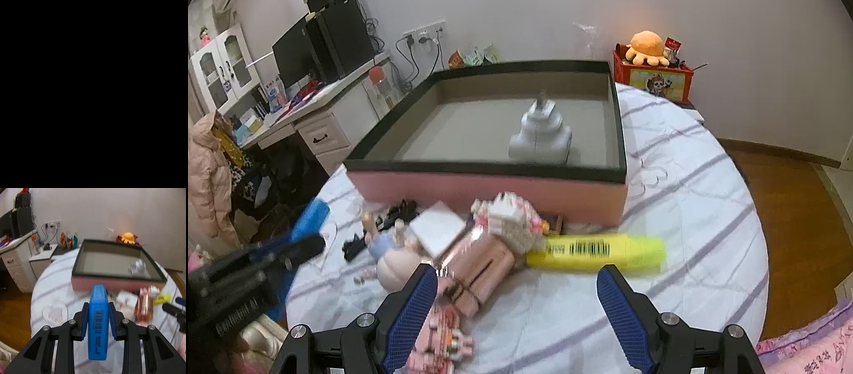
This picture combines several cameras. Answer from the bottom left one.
Can you tell if the striped bedsheet at pixel <49, 291> is more than 0.5 m away from the camera? (yes/no)
No

Which would the camera see as farther away: the blue highlighter at pixel <98, 321> or the spot at pixel <127, 261>? Answer in a sentence.
The more distant is the spot at pixel <127, 261>.

Work out how far the spot at pixel <112, 227> is from the camera's viewpoint. Answer in a sentence.
I'd estimate 1.031 m.

Quick one: the spot at pixel <152, 294> nearer the lens than the spot at pixel <76, 316>? (yes/no)
No

Estimate how far from the lens the spot at pixel <36, 324> is. Tell me briefly.
0.155 m, roughly.

Of the spot at pixel <166, 289> and the spot at pixel <169, 295>, which has the smaller depth? Tell me briefly.
Looks like the spot at pixel <169, 295>.

What is the Euclidean distance between the striped bedsheet at pixel <49, 291> and the blue highlighter at pixel <98, 321>? Tell me briefly.
Approximately 0.179 m.

How far from the spot at pixel <127, 261> is the spot at pixel <152, 294>? Tell me briefly.
Best guess: 0.210 m.

